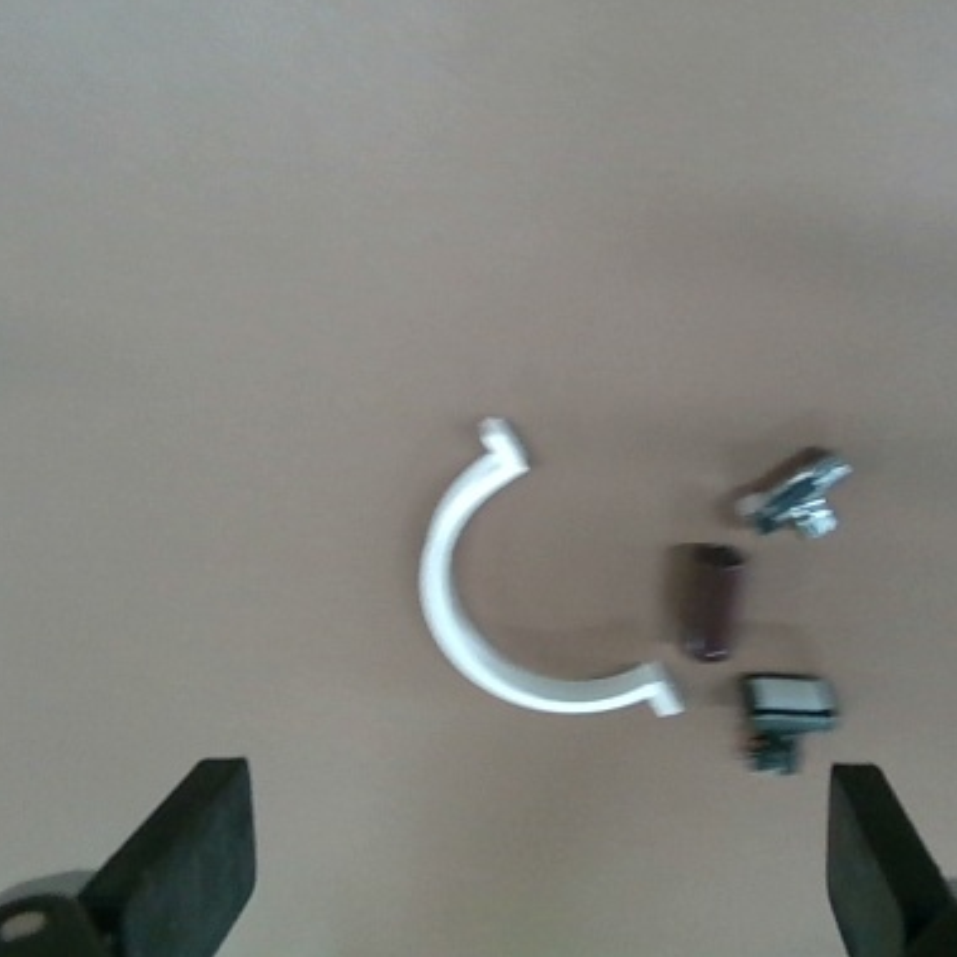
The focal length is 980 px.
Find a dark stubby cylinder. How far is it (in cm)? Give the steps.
Location: (713, 569)
Endpoints: (704, 660), (717, 547)
Apparent size = sqrt((717 - 704)**2 + (660 - 547)**2) = 114 px
True size ~ 6.5 cm
Depth = focal length * true size / apparent size = 980 * 6.5 / 114 = 55.9 cm
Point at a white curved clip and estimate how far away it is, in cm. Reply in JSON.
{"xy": [468, 650], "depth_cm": 54.9}
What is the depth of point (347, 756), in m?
0.588
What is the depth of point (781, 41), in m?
0.470
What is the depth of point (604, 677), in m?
0.578
